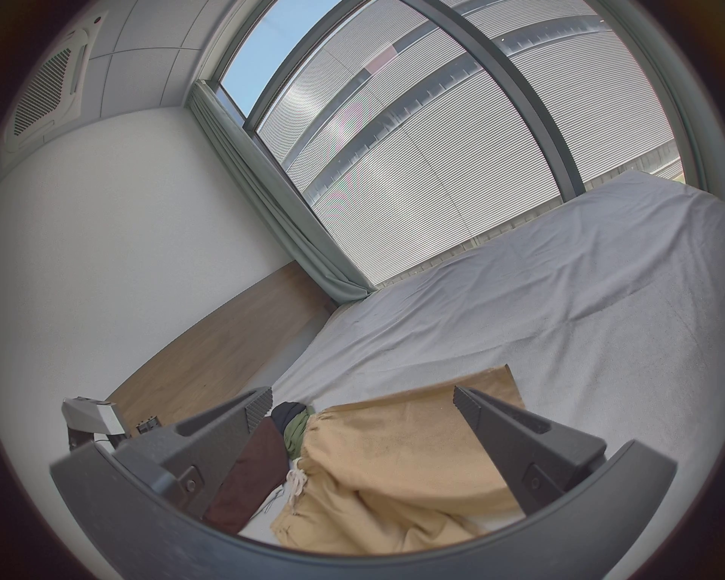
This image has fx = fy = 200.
Let me know whether the point at <364, 155> is farther from the camera than 80 inches. Reply YES or NO.
=> NO.
Let me know whether the point at <187, 294> is farther from the camera than 10 inches. Reply YES or NO.
=> YES.
Let me know whether the point at <284, 437> is farther from the camera than 40 inches. Reply YES or NO.
=> NO.
Let me know whether the point at <340, 295> is farther from the camera than 76 inches. Reply YES or NO.
=> NO.
Let me know whether the point at <486, 324> is farther from the camera than 30 inches. Reply YES or NO.
=> NO.
Let me know whether the point at <346, 180> is farther from the camera than 20 inches. Reply YES or NO.
=> YES.
